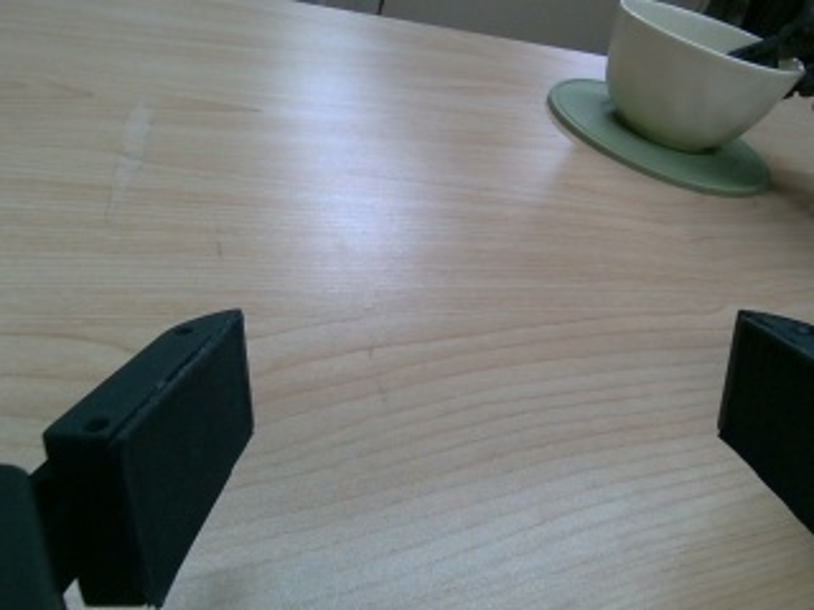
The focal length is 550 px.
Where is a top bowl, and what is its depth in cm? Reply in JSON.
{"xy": [690, 95], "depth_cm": 32.1}
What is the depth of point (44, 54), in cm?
25.8
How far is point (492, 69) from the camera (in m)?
0.41
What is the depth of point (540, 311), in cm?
20.7
